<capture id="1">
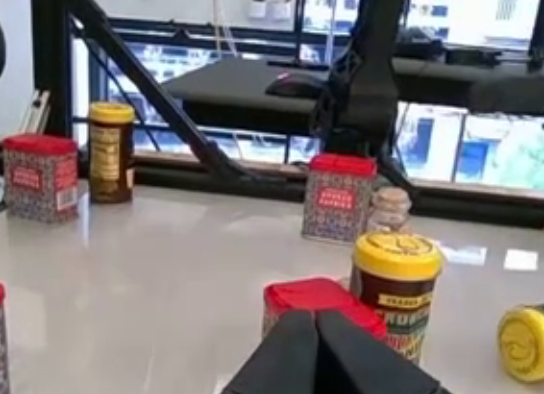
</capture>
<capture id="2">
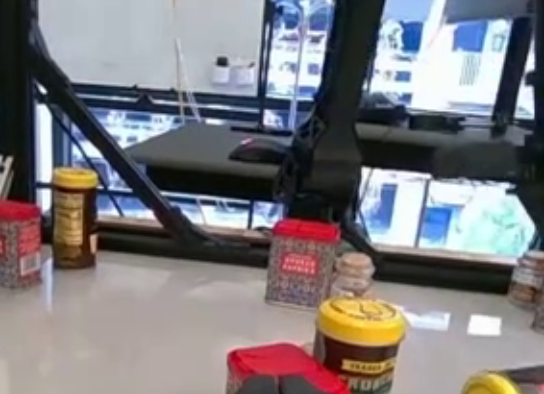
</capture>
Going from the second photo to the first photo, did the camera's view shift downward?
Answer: Yes
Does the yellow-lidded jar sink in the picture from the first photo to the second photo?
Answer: Yes
